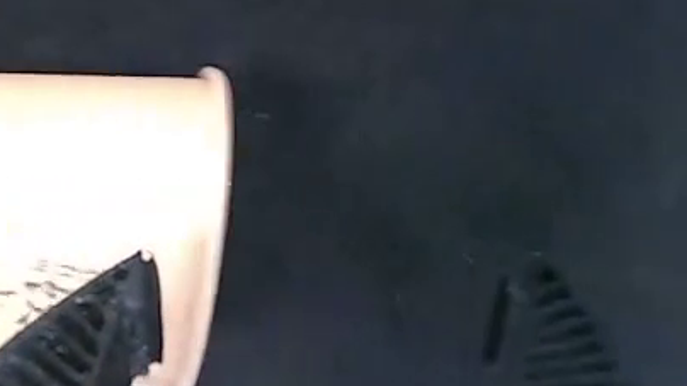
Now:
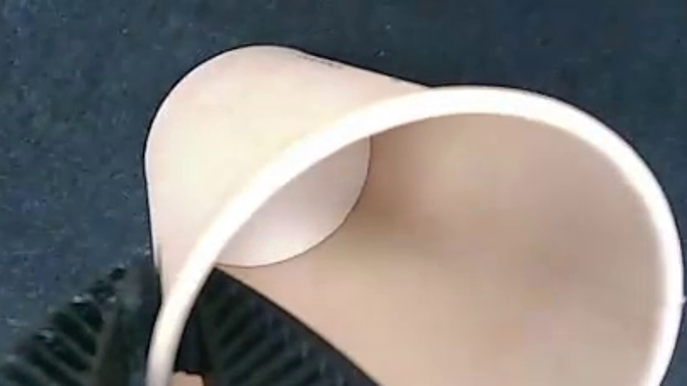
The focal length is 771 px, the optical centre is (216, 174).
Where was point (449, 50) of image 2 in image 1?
out of view
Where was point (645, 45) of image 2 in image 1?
out of view
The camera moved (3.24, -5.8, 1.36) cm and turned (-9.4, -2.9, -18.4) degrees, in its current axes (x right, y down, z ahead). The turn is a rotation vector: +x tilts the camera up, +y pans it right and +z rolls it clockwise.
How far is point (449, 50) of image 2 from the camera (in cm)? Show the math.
Same point in image 1: out of view, so can't triangulate
Depth ~ 17.9 cm
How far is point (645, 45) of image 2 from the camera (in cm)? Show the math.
Same point in image 1: out of view, so can't triangulate
Depth ~ 18.3 cm
